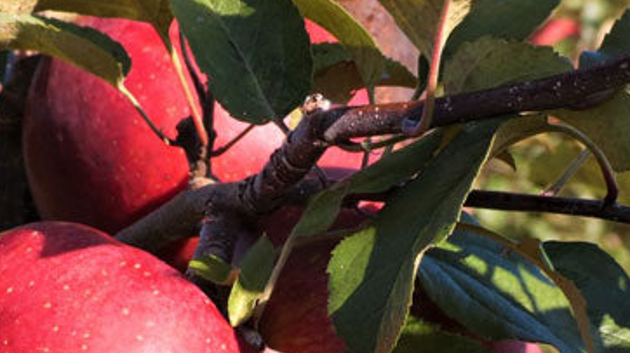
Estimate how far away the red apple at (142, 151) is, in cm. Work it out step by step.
Edge pixels: (22, 132), (283, 132)
True span ≈ 13.8 cm
Apparent span = 283 - 22 = 261 px
Focal length ≈ 1330 px
Depth = focal length × true span / apparent span = 1330 × 13.8 / 261 = 70.3 cm
